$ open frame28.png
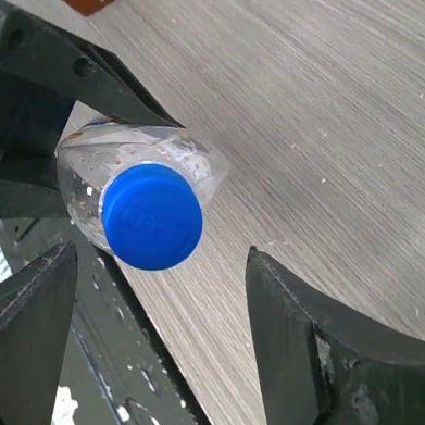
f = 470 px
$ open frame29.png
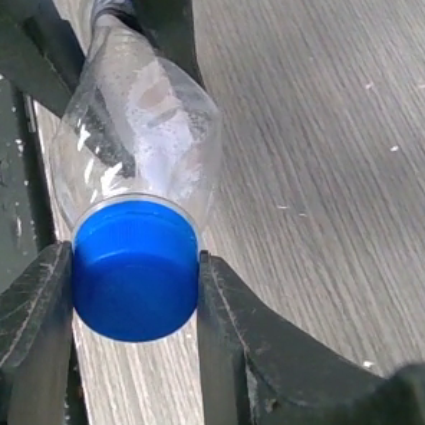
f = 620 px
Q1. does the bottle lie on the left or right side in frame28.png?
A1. Left.

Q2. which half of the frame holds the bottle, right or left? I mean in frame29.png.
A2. Left.

